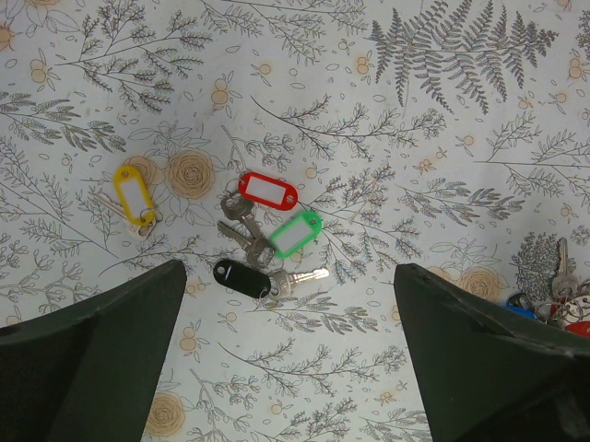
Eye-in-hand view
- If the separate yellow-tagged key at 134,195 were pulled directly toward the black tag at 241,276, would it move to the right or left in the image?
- right
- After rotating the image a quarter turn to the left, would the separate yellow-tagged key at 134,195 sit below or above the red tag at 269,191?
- below
